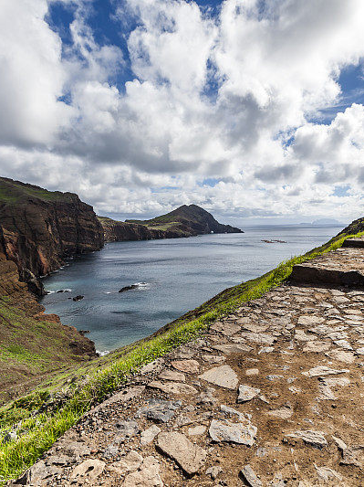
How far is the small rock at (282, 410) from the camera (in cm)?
349.4
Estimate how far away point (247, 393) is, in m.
3.89
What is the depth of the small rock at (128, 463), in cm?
271.3
